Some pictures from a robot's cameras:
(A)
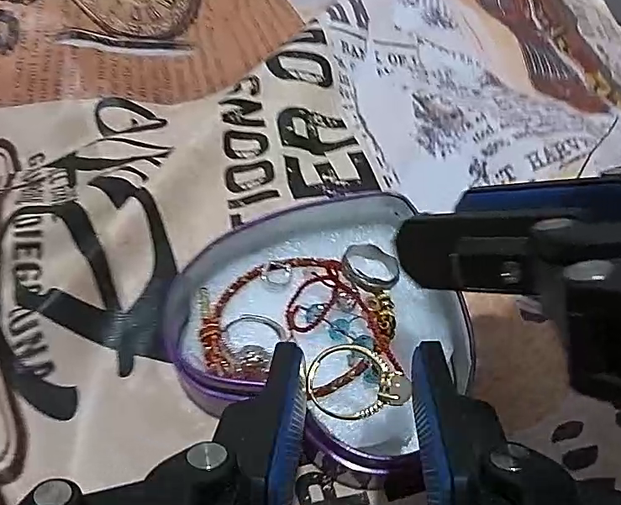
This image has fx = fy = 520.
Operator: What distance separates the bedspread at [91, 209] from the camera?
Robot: ~20.9 centimetres
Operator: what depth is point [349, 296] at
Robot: ~17.7 centimetres
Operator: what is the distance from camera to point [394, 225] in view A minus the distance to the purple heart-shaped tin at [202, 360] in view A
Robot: ~3.3 centimetres
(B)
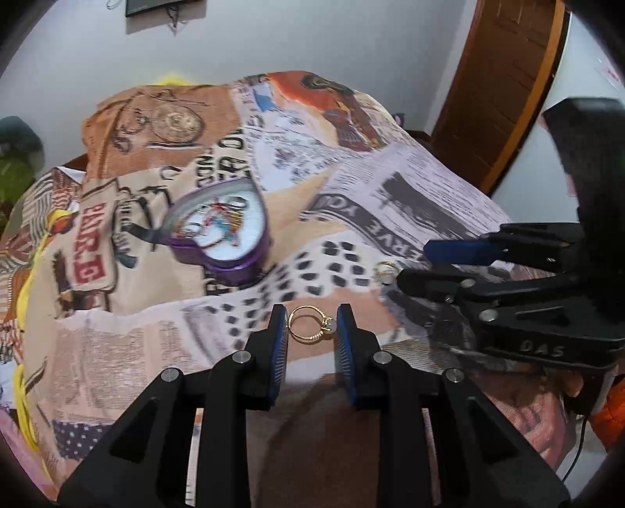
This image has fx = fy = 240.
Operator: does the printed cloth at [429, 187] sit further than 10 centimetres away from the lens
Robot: yes
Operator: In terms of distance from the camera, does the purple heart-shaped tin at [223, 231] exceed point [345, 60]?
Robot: no
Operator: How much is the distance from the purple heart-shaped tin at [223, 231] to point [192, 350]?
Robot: ~10.0 centimetres
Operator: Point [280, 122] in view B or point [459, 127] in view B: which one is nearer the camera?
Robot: point [280, 122] in view B
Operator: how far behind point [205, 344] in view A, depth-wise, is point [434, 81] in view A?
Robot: ~14.3 centimetres
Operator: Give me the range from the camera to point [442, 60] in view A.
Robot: ~33.2 centimetres
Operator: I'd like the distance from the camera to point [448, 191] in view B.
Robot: ~28.7 centimetres
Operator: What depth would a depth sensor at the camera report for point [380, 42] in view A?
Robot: ~32.3 centimetres
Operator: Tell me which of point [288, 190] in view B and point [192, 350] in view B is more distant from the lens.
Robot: point [288, 190] in view B
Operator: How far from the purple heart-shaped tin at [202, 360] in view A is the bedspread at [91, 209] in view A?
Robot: ~9.4 centimetres
